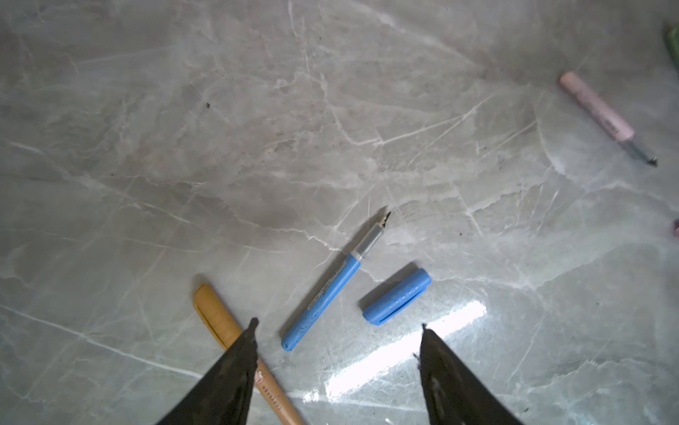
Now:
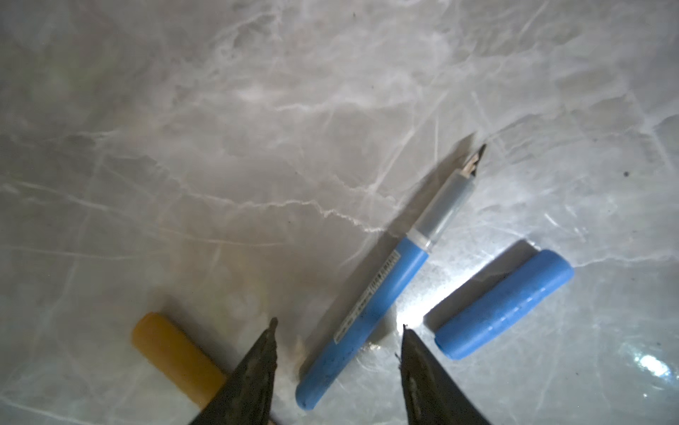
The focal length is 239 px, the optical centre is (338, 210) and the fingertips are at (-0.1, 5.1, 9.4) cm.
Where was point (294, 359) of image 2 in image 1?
[283, 321]
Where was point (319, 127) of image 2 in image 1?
[311, 193]
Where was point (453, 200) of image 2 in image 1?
[374, 237]
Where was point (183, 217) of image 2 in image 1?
[232, 231]
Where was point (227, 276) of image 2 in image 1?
[251, 267]
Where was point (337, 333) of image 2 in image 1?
[310, 304]
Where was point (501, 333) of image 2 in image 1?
[398, 313]
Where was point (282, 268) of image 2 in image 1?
[282, 265]
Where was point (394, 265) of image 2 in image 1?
[343, 268]
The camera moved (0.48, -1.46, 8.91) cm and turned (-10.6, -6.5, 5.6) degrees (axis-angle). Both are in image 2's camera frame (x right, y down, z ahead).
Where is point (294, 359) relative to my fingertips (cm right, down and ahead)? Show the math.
Match in image 1: (283, 321)
Lens distortion: small
Without the rotation = (283, 321) rotated by (10.6, 6.5, -5.6) degrees = (322, 273)
Disparity in y = 273 − 359 = -86 px
Pixels from centre = 273 − 210 = 63 px
Depth = (focal length × move down − pixels from centre × move ahead) ÷ disparity = (239 × (-1.46) − 63 × 8.91) ÷ (-86) = (-348.94 − 561.33) ÷ (-86) = -910.27 ÷ (-86) = 10.6 cm
Right of the camera ≈ -1.9 cm
Down from the camera ≈ 6.2 cm
Offset = (right, down, depth) − fingertips = (-1.9, 6.2, 10.6) − (-0.1, 5.1, 9.4) = (-1.8, 1.1, 1.2) cm
If I closed now, would that point be between the fingertips? maybe
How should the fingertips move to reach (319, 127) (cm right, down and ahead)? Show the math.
Match in image 1: (311, 193)
Lens distortion: small
Without the rotation = (311, 193) rotated by (10.6, 6.5, -5.6) degrees = (334, 149)
Disparity in y = 149 − 127 = 22 px
Pixels from centre = 149 − 210 = -61 px
Depth = (focal length × move down − pixels from centre × move ahead) ÷ disparity = (239 × (-1.46) − (-61) × 8.91) ÷ 22 = (-348.94 − (-543.51)) ÷ 22 = 194.57 ÷ 22 = 8.8 cm
Right of the camera ≈ -0.7 cm
Down from the camera ≈ -2.9 cm
Offset = (right, down, depth) − fingertips = (-0.7, -2.9, 8.8) − (-0.1, 5.1, 9.4) = (-0.6, -8.0, -0.6) cm
If I closed now, would that point be between the fingertips? no
